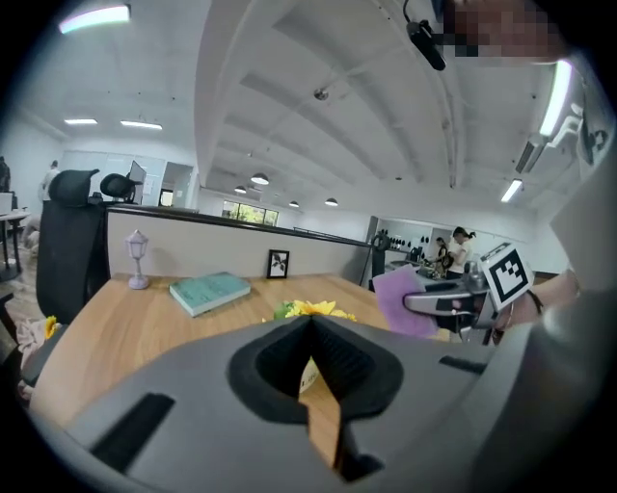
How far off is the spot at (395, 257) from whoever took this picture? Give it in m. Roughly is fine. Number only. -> 2.02
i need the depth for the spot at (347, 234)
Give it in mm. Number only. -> 5969
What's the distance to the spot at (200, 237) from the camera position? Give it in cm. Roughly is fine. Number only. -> 50
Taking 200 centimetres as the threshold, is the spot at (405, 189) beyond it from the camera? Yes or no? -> yes
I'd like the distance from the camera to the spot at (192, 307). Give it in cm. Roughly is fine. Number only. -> 30
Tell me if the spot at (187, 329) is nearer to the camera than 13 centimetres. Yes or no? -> no
